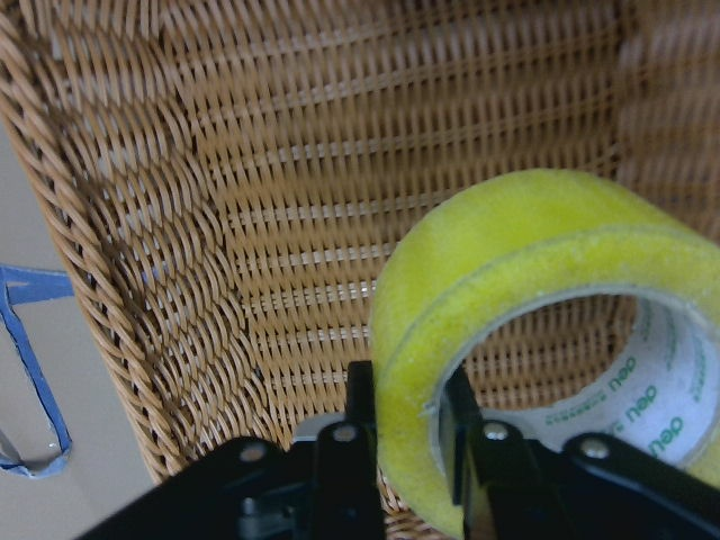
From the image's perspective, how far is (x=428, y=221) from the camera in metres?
0.15

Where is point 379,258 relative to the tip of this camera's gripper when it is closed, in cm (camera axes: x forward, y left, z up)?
(9.0, 0.6, 4.3)

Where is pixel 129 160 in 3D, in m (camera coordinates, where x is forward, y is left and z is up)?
(0.200, 0.091, 0.041)

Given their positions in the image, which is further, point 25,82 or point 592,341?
point 592,341

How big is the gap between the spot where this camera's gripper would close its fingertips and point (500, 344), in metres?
0.12

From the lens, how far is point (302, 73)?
0.715 ft

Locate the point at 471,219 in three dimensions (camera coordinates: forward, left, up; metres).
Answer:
(0.135, -0.026, 0.012)

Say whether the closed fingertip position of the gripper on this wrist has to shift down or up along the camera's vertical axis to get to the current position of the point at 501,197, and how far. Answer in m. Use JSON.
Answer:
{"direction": "up", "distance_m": 0.057}

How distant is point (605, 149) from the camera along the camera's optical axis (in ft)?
0.75

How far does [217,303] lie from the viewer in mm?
243

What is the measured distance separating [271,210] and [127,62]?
0.267ft

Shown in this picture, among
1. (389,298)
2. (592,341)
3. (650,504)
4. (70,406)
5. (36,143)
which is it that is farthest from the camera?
(70,406)

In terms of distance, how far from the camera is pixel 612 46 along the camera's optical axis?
212 mm

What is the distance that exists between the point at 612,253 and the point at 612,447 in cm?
4.1

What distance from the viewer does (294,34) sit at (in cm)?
21.2

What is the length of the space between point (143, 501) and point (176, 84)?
0.18 meters

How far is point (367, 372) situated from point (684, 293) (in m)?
0.08

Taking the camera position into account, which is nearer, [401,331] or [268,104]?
[401,331]

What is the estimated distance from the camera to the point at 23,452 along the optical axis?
313 millimetres

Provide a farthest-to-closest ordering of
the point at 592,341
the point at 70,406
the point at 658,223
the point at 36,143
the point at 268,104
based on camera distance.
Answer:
1. the point at 70,406
2. the point at 592,341
3. the point at 268,104
4. the point at 36,143
5. the point at 658,223

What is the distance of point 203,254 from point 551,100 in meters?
0.17

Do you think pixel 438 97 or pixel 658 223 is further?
pixel 438 97

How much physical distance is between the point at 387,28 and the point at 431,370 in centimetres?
14.9

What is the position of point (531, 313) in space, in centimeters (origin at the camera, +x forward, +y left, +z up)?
(26.2, -8.1, -2.2)

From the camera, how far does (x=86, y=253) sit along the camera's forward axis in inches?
7.06

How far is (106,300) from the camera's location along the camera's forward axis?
0.610 ft

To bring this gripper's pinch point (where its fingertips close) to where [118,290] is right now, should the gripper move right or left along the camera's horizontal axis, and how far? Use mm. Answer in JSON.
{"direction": "left", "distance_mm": 102}
